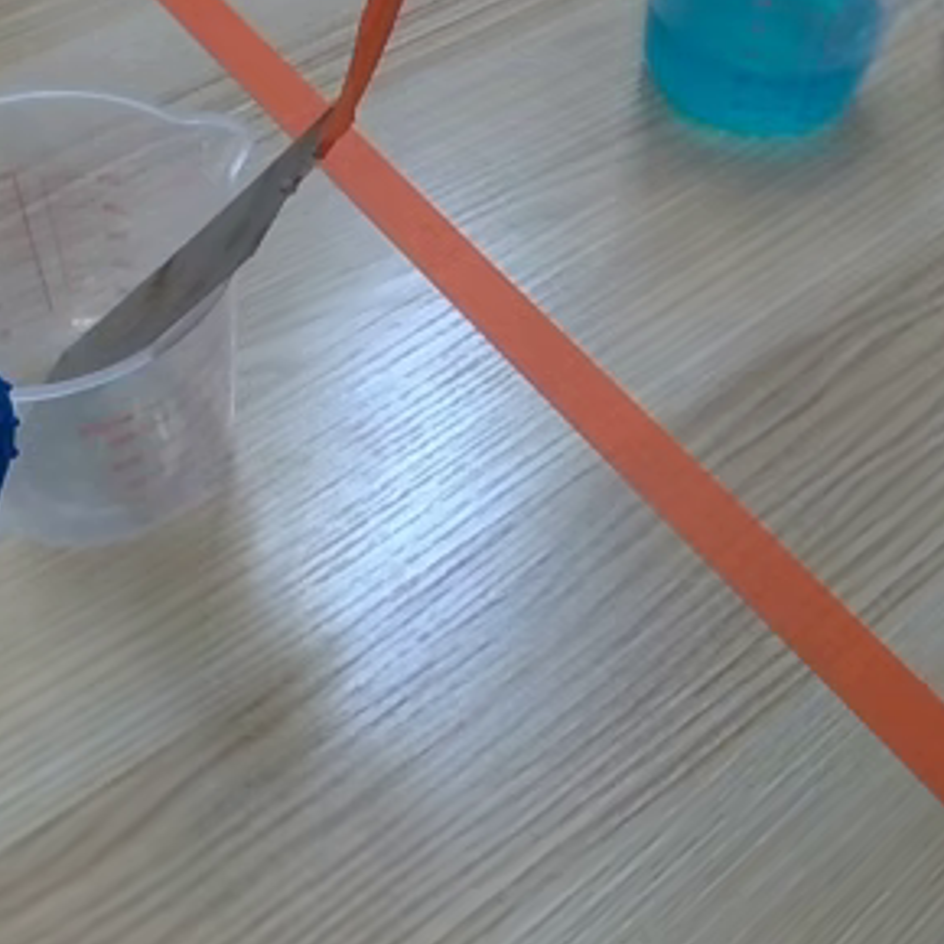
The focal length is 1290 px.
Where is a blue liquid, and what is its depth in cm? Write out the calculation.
Pixel: (766, 34)
Endpoints: (649, 16), (869, 60)
Span in pixels = √((869 - 649)² + (60 - 16)²) = 224 px
Physical span ≈ 7.2 cm
Depth = focal length · physical span / span in pixels = 1290 · 7.2 / 224 = 41.5 cm
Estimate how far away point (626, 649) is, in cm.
32.0
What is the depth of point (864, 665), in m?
0.319
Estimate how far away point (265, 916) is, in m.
0.278
